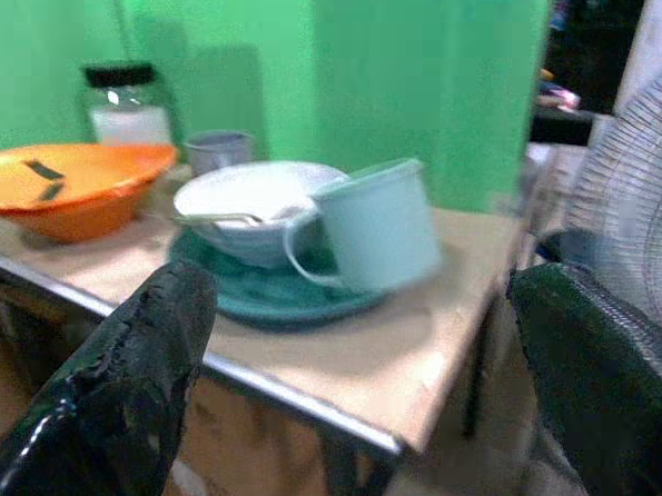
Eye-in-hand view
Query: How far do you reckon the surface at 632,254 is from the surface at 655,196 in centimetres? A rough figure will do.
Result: 6 cm
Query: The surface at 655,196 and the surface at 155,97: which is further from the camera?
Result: the surface at 155,97
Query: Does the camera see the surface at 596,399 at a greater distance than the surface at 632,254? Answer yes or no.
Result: no
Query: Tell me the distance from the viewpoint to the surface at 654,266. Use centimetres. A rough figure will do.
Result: 44 cm
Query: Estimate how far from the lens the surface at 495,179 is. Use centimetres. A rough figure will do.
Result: 47 cm
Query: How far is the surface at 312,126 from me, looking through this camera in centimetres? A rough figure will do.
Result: 56 cm
